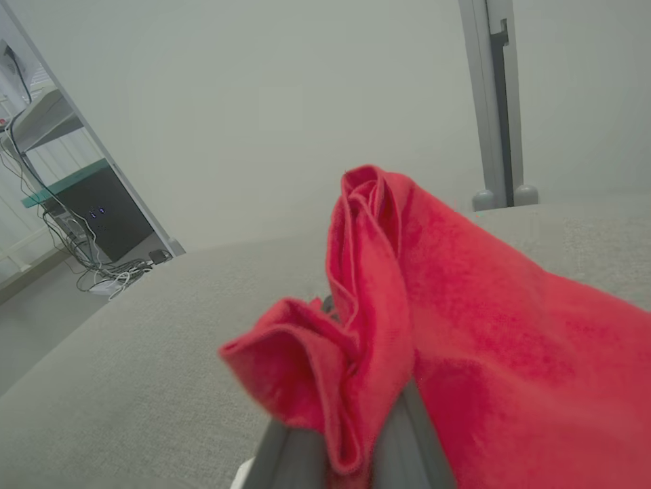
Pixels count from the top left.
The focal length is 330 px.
Is it the case that pixel (459, 96) is closer to the camera than pixel (125, 377)? Return a boolean. False
Is it the case that pixel (245, 206) is closer to the camera than the counter located at (115, 373)? Return a boolean. False
Is it the case that pixel (263, 28) is closer to the camera than pixel (288, 169)? Return a boolean. True
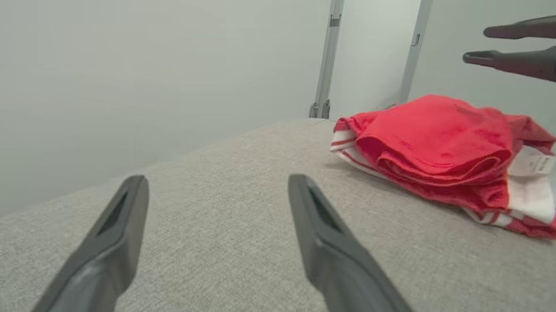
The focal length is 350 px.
Is it the case that pixel (346, 70) is closer to the camera than pixel (436, 206)? Return a boolean. False
Is it the case that pixel (506, 167) is closer to the camera than pixel (38, 279)? Return a boolean. False
